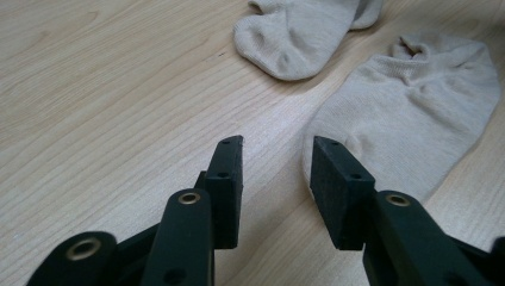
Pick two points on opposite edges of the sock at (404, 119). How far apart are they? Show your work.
Actual size ≈ 8.4 cm
Edge pixels: (351, 73), (454, 163)
Apparent size = √((454 - 351)² + (163 - 73)²) = 137 px
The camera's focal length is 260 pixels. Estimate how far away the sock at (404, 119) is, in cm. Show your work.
Depth = focal length · actual size / apparent size = 260 · 8.4 / 137 = 15.9 cm
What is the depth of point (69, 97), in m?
0.17
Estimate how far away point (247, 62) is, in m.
0.19
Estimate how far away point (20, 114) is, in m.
0.17
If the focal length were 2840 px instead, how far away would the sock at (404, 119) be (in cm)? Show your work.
Depth = focal length · actual size / apparent size = 2840 · 8.4 / 137 = 174.1 cm
